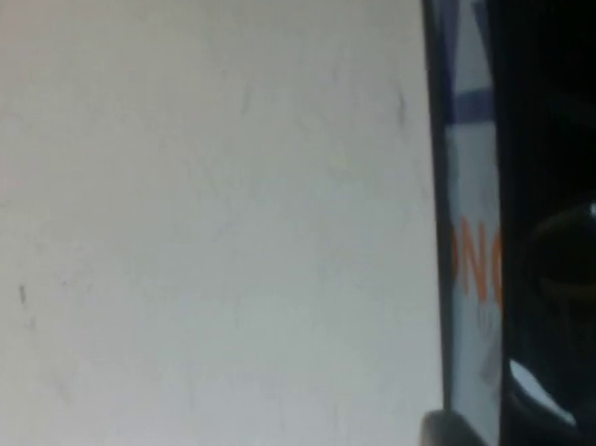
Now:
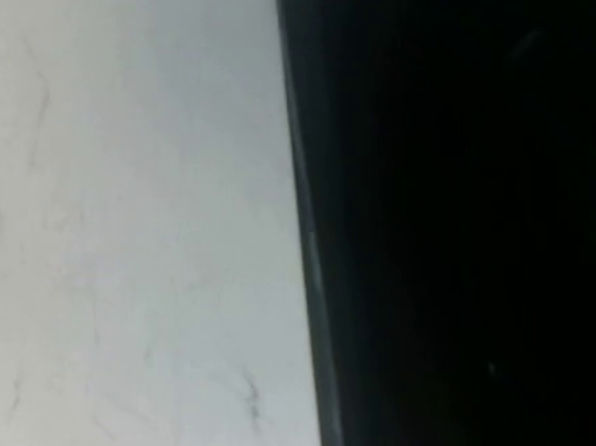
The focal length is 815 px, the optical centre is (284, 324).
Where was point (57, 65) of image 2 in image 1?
out of view
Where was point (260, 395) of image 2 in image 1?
[412, 115]
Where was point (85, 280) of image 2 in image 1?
[305, 27]
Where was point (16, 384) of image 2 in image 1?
[251, 99]
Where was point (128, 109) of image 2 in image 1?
out of view
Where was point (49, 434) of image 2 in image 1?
[270, 136]
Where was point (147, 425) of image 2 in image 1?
[336, 132]
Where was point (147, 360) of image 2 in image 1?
[340, 86]
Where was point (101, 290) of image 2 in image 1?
[315, 35]
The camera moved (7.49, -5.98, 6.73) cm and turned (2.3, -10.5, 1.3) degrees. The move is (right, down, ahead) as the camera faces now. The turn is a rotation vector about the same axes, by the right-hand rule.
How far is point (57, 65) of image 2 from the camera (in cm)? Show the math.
Same point in image 1: out of view, so can't triangulate
Estimated depth ≈ 13.3 cm
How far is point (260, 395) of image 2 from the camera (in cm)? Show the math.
Same point in image 1: (412, 115)
Lens distortion: small
With the camera's turn undone = (412, 115) rotated by (-2.3, 10.5, -1.3) degrees = (565, 136)
Disparity in x = 565 - 260 = 305 px
Pixels from centre = 565 - 284 = 281 px
Depth = (focal length × move right - pixels from centre × move ahead) / disparity = (815 × 7.49 - 281 × 6.73) / 305 = (6104.35 - 1891.13) / 305 = 4213.22 / 305 = 13.8 cm
